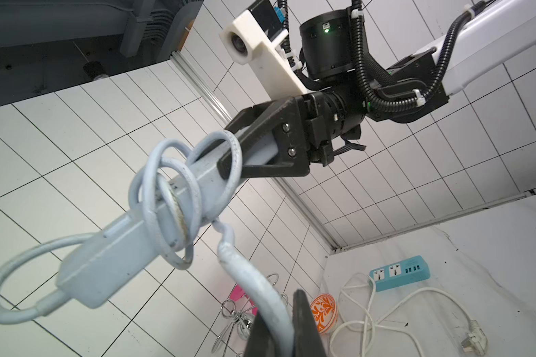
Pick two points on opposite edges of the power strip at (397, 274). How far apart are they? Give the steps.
True size ≈ 13.9 cm
Edge pixels: (375, 282), (427, 265)
Apparent size = √((427 - 375)² + (282 - 265)²) = 55 px
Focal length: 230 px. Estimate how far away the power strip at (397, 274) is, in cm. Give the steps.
Distance = focal length × true size / apparent size = 230 × 13.9 / 55 = 58.1 cm
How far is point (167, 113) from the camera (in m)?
0.682
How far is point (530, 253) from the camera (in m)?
0.476
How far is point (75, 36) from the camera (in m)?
1.663
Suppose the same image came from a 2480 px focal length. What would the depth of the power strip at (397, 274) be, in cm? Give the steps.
Distance = focal length × true size / apparent size = 2480 × 13.9 / 55 = 626.8 cm
